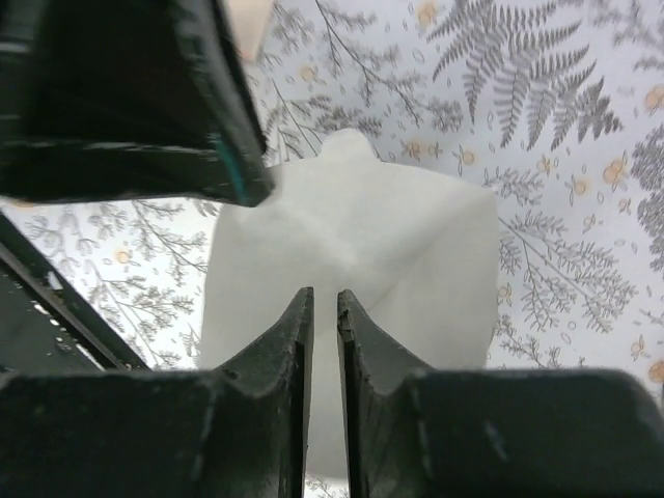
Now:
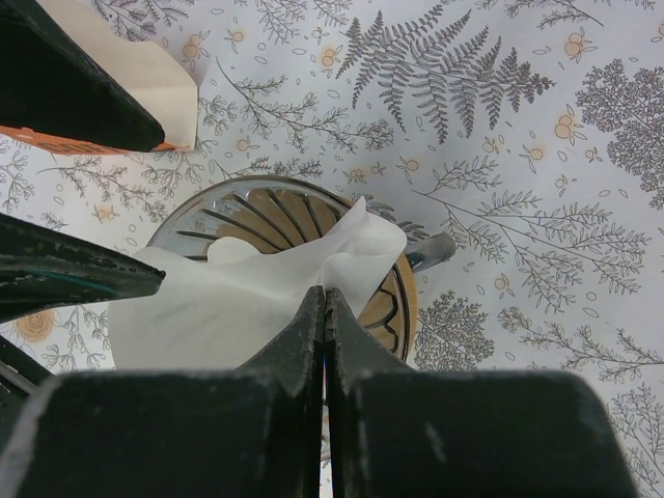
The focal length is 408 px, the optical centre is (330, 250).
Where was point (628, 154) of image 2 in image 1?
[653, 215]
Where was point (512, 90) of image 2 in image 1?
[583, 120]
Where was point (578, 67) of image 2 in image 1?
[648, 121]
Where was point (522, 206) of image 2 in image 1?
[548, 231]
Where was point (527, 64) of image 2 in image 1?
[607, 99]
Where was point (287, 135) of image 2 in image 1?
[358, 82]
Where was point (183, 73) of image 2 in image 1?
out of view
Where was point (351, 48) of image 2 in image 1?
[452, 13]
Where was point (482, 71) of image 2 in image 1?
[566, 90]
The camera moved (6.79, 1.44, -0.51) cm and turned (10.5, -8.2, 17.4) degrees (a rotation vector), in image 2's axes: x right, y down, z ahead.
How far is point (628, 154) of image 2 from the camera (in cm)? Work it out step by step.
Match in image 1: (653, 215)
Lens distortion: small
Without the rotation = (653, 215) rotated by (-10.5, 8.2, -17.4) degrees = (733, 174)
Parallax in x = 733 - 628 = 105 px
Pixels from centre = 733 - 330 = 403 px
Depth = (focal length * move right - pixels from centre * move ahead) / parallax = (408 * 6.79 - 403 * (-0.51)) / 105 = (2770.32 - (-205.53)) / 105 = 2975.85 / 105 = 28.3 cm
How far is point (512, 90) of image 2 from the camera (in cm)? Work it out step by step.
Match in image 1: (583, 120)
Lens distortion: small
Without the rotation = (583, 120) rotated by (-10.5, 8.2, -17.4) degrees = (609, 109)
Parallax in x = 609 - 512 = 97 px
Pixels from centre = 609 - 330 = 279 px
Depth = (focal length * move right - pixels from centre * move ahead) / parallax = (408 * 6.79 - 279 * (-0.51)) / 97 = (2770.32 - (-142.29)) / 97 = 2912.61 / 97 = 30.0 cm
